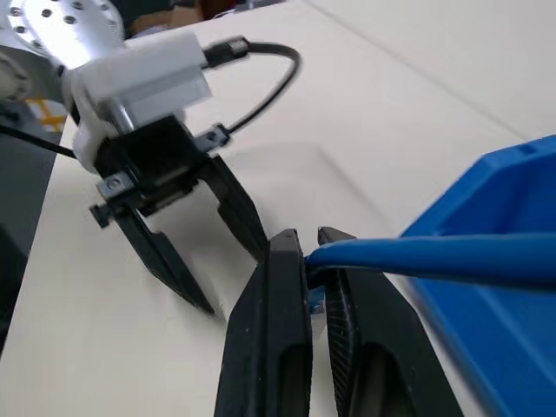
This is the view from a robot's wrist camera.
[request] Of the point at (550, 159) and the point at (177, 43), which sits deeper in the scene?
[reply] the point at (550, 159)
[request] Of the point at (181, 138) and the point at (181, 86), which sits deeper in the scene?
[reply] the point at (181, 138)
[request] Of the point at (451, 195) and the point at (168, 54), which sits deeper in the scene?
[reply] the point at (451, 195)
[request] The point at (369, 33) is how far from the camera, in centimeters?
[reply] about 46.2 cm
